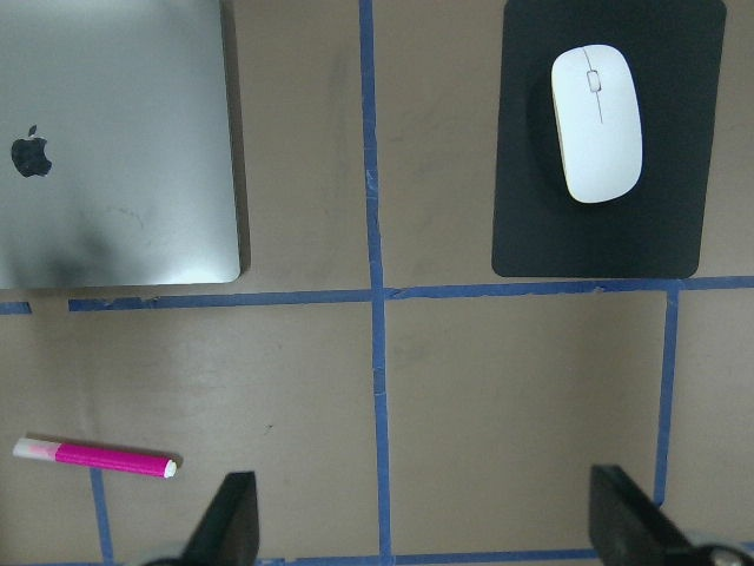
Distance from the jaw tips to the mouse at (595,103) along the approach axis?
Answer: about 251 mm
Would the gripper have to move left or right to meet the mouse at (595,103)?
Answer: right
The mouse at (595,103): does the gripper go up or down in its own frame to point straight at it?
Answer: up
